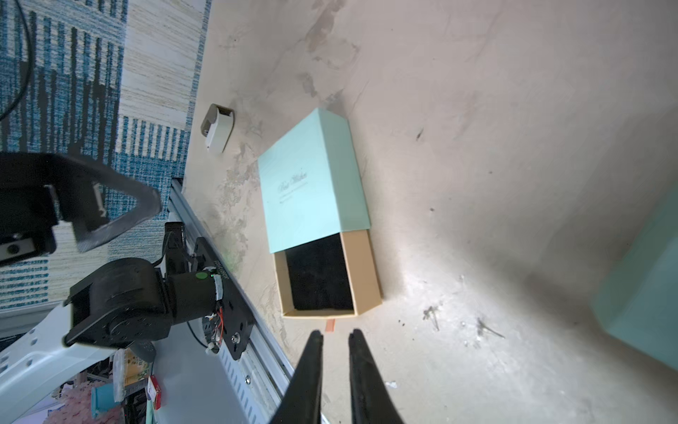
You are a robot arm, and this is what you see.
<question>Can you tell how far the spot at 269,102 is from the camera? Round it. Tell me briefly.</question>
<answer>In camera coordinates, the spot at 269,102 has a depth of 29 centimetres.</answer>
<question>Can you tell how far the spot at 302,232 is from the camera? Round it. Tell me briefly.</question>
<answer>In camera coordinates, the spot at 302,232 has a depth of 19 centimetres.</answer>
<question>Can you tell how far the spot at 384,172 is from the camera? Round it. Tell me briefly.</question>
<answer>In camera coordinates, the spot at 384,172 has a depth of 18 centimetres.</answer>
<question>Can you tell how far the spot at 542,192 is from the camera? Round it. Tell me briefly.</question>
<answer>In camera coordinates, the spot at 542,192 has a depth of 12 centimetres.</answer>
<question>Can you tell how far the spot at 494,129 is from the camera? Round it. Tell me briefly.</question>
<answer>In camera coordinates, the spot at 494,129 has a depth of 14 centimetres.</answer>
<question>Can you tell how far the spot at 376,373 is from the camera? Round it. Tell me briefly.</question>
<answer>In camera coordinates, the spot at 376,373 has a depth of 7 centimetres.</answer>
